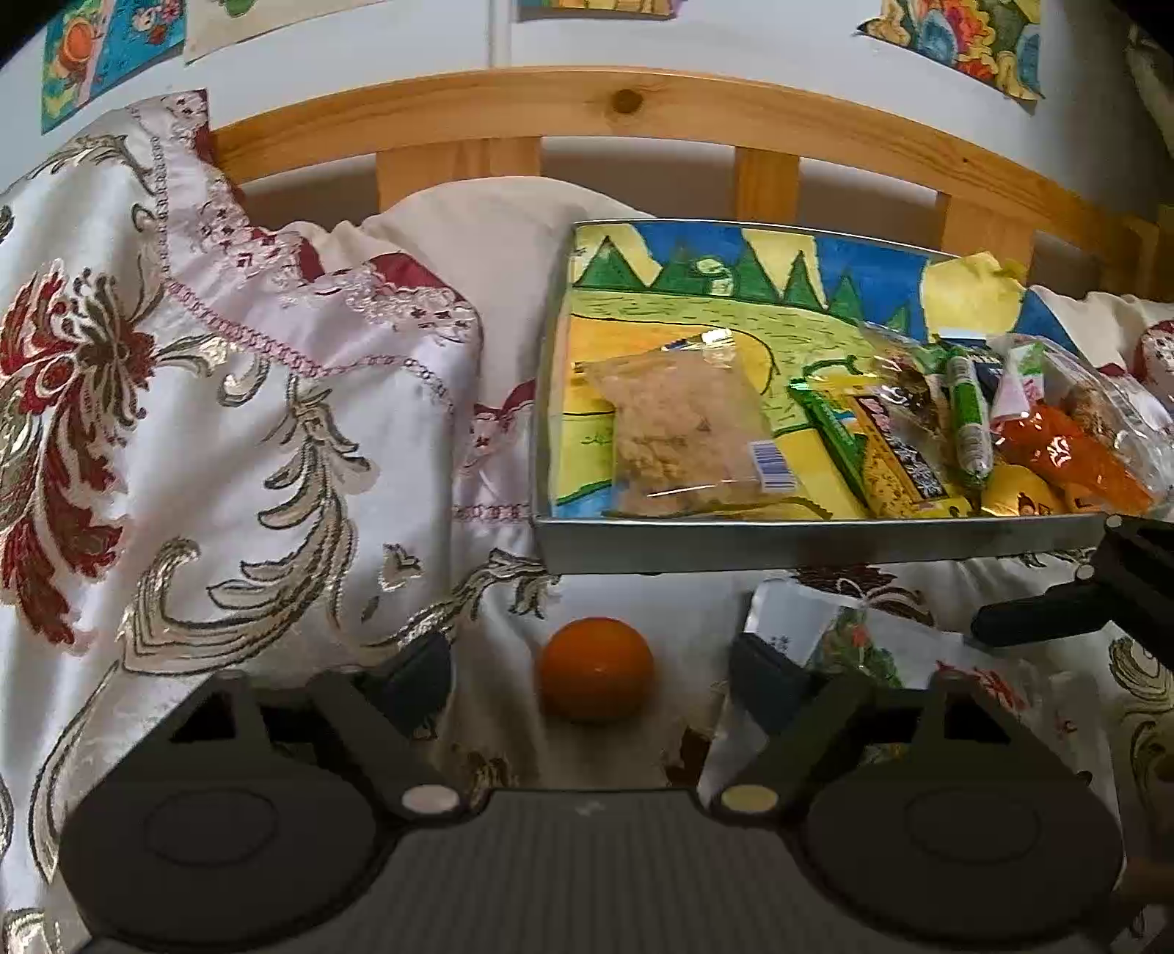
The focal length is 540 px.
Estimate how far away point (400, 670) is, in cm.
11.2
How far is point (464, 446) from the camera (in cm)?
23.1
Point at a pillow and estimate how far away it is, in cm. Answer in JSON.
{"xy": [500, 243], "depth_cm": 29.9}
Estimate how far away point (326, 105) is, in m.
0.276
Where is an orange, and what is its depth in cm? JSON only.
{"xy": [595, 677], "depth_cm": 14.7}
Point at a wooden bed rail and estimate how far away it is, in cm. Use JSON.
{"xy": [624, 103], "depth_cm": 29.5}
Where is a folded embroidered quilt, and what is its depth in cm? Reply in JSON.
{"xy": [184, 441], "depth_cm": 17.9}
